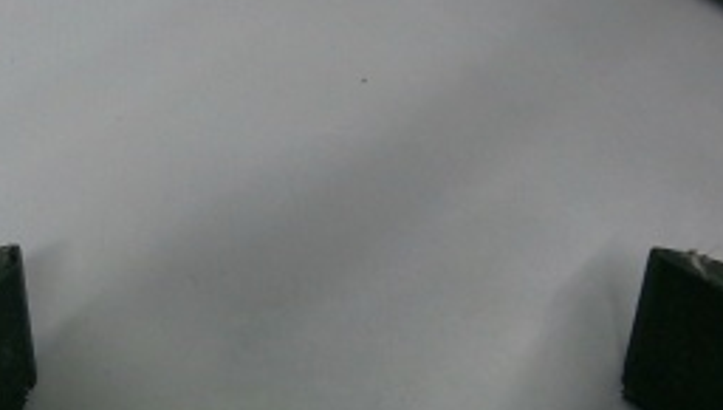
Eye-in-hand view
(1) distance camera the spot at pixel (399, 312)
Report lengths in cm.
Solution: 11.1 centimeters
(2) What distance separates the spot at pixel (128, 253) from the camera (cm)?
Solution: 11.0 centimeters
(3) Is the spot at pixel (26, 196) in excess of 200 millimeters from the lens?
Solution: no
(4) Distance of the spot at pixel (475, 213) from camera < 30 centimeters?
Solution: yes
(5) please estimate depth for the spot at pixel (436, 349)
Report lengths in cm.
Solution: 10.9 centimeters
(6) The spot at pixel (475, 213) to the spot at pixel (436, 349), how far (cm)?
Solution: 2.9 centimeters
